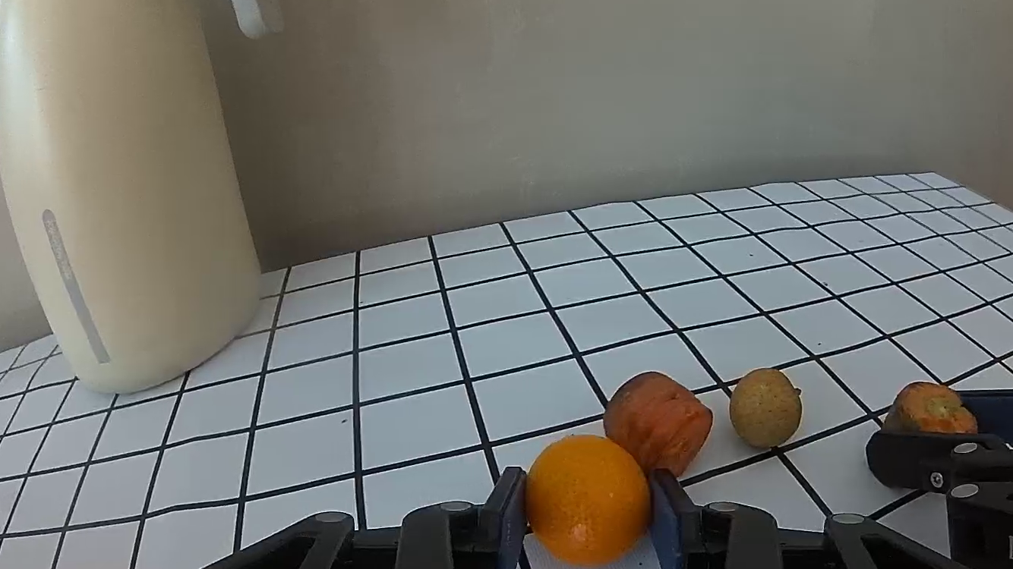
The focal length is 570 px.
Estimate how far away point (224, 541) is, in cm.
15.8
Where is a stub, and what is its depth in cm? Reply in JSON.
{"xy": [929, 408], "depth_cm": 16.7}
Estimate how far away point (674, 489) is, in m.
0.130
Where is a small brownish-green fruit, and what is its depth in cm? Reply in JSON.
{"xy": [766, 407], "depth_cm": 18.1}
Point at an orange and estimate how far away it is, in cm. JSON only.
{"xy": [588, 499], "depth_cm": 13.4}
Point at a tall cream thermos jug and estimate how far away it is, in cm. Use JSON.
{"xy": [119, 156], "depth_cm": 17.3}
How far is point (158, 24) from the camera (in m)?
0.167
